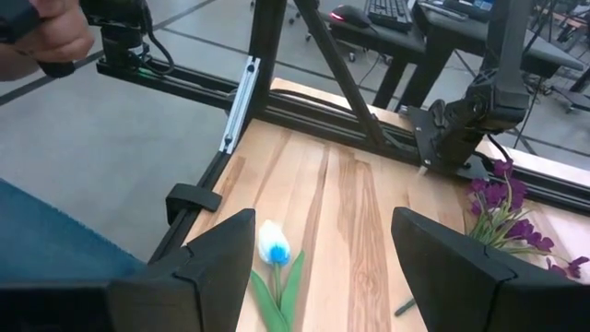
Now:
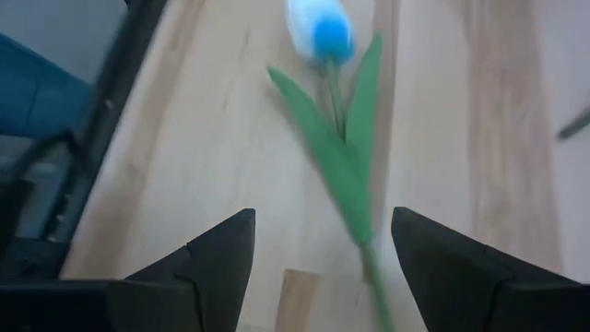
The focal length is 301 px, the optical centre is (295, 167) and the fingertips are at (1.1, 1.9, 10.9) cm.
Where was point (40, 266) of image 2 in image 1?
out of view
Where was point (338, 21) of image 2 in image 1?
[282, 247]
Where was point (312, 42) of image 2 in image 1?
[268, 255]
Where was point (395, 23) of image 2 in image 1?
[313, 245]
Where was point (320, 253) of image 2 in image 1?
out of view
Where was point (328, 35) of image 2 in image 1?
[277, 254]
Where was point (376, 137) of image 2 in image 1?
[297, 309]
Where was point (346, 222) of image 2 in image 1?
out of view
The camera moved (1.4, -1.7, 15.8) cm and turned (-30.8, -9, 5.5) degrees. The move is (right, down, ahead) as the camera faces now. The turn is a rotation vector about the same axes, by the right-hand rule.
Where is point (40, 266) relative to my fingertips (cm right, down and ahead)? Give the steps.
In image 1: out of view, so can't triangulate
Depth by eye: about 12.6 cm
Right of the camera: about -10.9 cm
Down from the camera: about 4.2 cm
Offset = (right, down, depth) - fingertips = (-10.9, 4.2, 12.6) - (1.1, 1.9, 10.9) = (-12.0, 2.3, 1.7) cm
Between the fingers? no
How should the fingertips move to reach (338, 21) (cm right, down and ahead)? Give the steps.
In image 1: (282, 247)
Lens distortion: small
Without the rotation = (282, 247) rotated by (30.8, 9, -5.5) degrees = (330, 80)
Disparity in y = 80 - 21 = 59 px
Pixels from centre = 80 - 167 = -87 px
Depth = (focal length * move down - pixels from centre * move ahead) / disparity = (301 * (-1.7) - (-87) * 15.8) / 59 = (-511.7 - (-1374.6)) / 59 = 862.9 / 59 = 14.6 cm
Right of the camera = (x - centre x) * depth / focal length = (338 - 295) * 14.6 / 301 = 2.1 cm
Down from the camera = (y - centre y) * depth / focal length = (21 - 167) * 14.6 / 301 = -7.1 cm
Offset = (right, down, depth) - fingertips = (2.1, -7.1, 14.6) - (1.1, 1.9, 10.9) = (1.0, -9.0, 3.7) cm
Between the fingers? no
